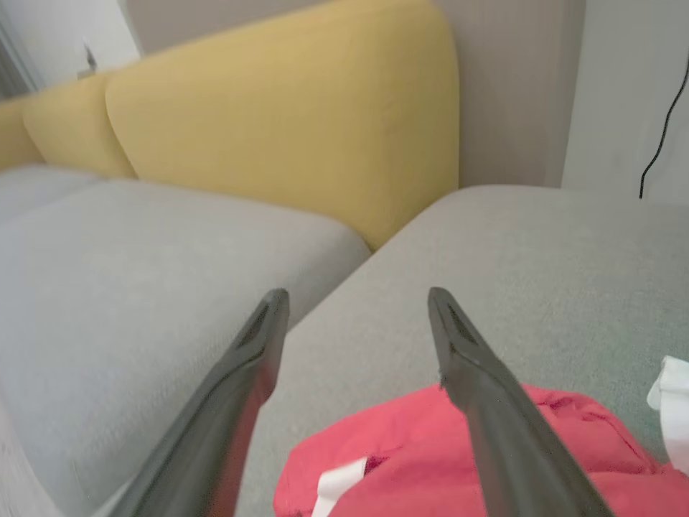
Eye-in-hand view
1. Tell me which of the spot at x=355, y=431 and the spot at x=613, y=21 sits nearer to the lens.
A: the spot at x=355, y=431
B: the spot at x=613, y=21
A
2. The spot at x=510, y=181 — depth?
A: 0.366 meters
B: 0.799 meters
B
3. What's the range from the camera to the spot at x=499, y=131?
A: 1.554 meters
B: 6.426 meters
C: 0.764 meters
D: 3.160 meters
C
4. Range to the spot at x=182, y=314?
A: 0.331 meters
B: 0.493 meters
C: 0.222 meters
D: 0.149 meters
B
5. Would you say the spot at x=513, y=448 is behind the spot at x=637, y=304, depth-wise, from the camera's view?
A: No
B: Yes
A
